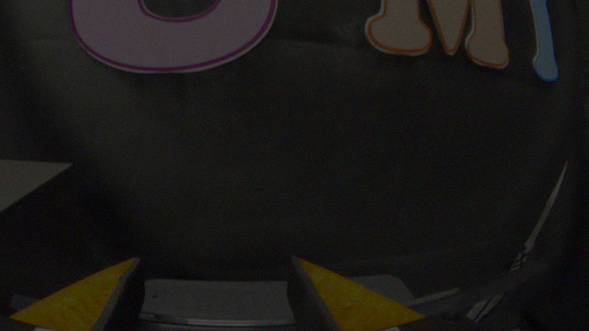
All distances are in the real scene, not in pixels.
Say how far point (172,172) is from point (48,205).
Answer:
about 7.8 in
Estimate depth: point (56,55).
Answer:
about 10.9 in
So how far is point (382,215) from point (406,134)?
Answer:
about 5.8 in
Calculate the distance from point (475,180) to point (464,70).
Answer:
about 8.9 in
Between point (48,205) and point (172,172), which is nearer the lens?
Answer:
point (48,205)
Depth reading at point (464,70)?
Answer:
about 15.9 in
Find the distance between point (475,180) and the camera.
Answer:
about 19.4 in
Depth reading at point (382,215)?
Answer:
about 18.5 in
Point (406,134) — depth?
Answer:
about 16.6 in
